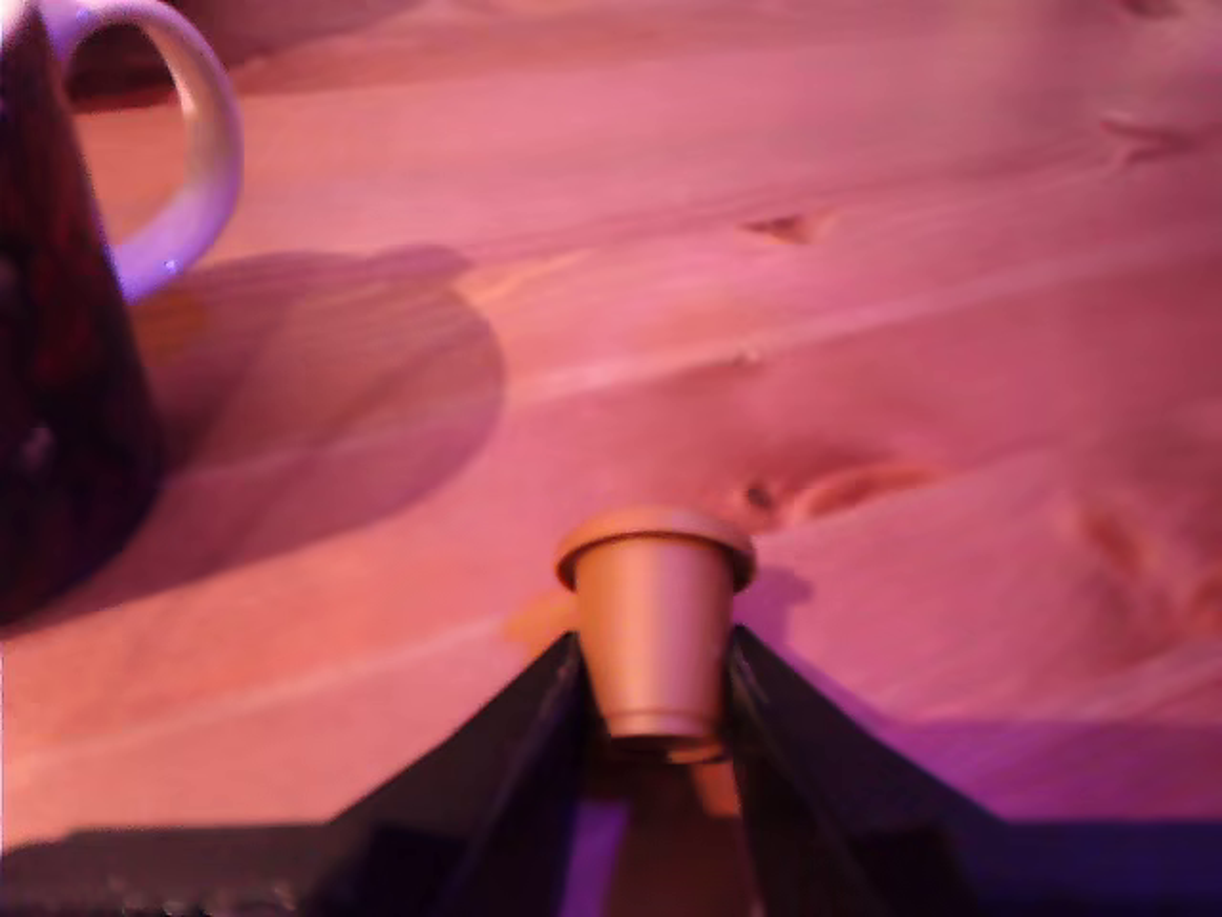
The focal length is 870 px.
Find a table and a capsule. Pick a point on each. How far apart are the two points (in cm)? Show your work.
Table: at (915, 287), depth ≈ 21.2 cm
Capsule: at (652, 619), depth ≈ 11.8 cm
Difference in the image plane ≈ 9.4 cm
Depth difference = 21.2 − 11.8 = 9.4 cm
Total distance = √(difference in the image plane² + depth difference²) = √(9.4² + 9.4²) = 13.3 cm
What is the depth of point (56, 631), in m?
0.132
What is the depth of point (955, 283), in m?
0.214
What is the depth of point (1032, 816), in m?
0.128
